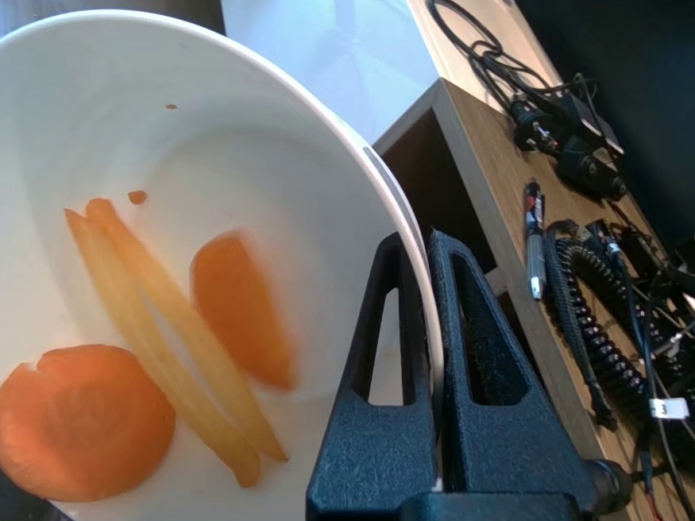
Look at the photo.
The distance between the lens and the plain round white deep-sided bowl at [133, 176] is 0.14 meters.
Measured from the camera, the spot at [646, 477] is 0.27 meters away.
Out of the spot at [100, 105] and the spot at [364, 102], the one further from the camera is the spot at [364, 102].
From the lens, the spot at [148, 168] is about 0.14 meters away.
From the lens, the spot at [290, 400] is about 0.15 meters away.
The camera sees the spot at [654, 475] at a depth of 0.28 meters.
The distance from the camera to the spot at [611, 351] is 0.30 meters.
